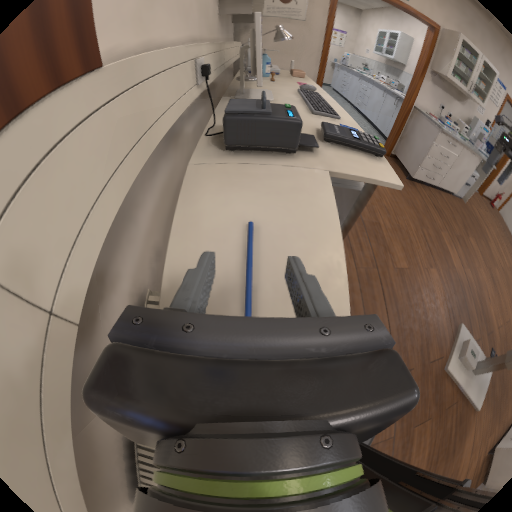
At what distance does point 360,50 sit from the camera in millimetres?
2948

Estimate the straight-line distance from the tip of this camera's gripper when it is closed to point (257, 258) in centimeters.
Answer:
17.7

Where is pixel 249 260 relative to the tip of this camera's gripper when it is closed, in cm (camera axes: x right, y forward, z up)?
(-0.6, 16.3, 0.0)

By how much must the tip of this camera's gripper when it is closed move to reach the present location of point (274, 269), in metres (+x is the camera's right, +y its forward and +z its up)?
(0.034, 0.168, -0.015)

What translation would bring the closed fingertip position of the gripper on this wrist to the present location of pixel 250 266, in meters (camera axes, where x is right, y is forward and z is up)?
(-0.005, 0.158, -0.010)

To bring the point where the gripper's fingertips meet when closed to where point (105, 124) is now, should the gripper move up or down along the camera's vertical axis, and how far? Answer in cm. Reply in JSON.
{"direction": "up", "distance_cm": 15.7}

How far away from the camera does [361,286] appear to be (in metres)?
1.26

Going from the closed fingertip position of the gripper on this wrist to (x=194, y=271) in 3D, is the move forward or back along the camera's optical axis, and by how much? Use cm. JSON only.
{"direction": "back", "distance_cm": 3.8}

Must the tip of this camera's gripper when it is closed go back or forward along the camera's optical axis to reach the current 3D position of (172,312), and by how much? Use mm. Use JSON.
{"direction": "back", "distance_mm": 91}

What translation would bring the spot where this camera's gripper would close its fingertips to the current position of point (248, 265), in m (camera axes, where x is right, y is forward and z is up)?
(-0.008, 0.159, -0.008)

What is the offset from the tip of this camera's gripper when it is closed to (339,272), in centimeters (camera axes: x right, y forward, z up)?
(14.9, 17.0, -2.2)

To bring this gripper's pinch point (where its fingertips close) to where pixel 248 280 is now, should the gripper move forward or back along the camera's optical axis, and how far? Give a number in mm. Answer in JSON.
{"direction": "forward", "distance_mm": 146}

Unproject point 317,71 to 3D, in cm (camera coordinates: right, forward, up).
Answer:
(64.8, 145.5, 194.5)

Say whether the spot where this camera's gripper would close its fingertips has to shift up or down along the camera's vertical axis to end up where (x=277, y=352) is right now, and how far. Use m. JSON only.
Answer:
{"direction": "down", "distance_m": 0.024}

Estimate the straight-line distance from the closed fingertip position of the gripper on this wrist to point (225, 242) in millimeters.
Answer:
199

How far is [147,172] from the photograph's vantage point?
0.41 metres

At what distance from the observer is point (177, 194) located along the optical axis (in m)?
0.63

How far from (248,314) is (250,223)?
0.538 feet
